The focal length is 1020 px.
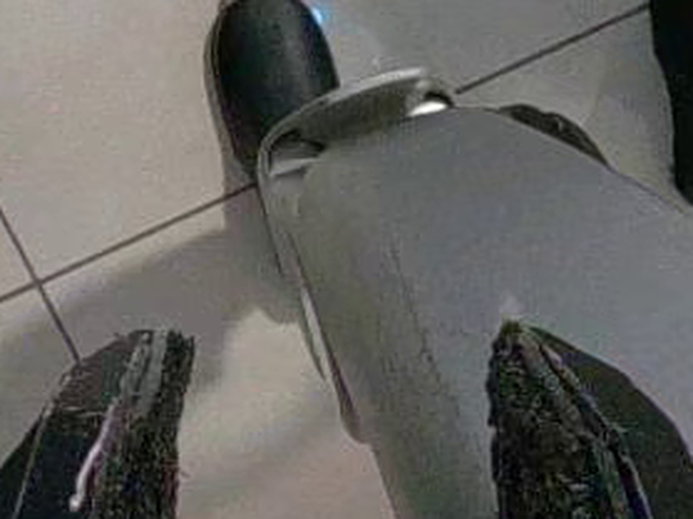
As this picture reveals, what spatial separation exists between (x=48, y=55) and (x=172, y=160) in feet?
0.31

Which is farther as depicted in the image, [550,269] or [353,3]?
[353,3]

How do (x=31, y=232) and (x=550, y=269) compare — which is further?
(x=31, y=232)

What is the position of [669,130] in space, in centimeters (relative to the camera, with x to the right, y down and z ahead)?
(19.5, -8.0, 65.2)

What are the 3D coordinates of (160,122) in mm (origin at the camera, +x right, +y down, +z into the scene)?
(-110, -80, 584)

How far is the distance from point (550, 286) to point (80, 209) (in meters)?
0.48

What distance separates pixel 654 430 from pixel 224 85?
49.1cm

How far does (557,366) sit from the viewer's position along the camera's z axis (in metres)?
0.11

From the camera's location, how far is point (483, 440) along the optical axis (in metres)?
0.13

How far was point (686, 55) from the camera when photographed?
0.62 meters

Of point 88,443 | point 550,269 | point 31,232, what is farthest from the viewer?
point 31,232

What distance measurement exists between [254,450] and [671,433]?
1.854ft

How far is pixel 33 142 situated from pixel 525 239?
0.46 meters

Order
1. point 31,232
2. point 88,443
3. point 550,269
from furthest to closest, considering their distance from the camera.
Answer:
1. point 31,232
2. point 550,269
3. point 88,443

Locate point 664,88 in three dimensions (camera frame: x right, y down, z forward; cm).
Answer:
(19.1, -10.5, 64.5)

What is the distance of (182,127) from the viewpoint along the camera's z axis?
1.922 feet

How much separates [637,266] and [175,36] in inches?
17.89

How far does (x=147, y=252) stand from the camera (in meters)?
0.61

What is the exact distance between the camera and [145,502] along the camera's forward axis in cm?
10.0

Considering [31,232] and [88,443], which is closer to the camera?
[88,443]

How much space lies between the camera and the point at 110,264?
0.60 meters

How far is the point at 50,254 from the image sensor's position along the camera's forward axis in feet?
1.96

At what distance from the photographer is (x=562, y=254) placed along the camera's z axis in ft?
0.55
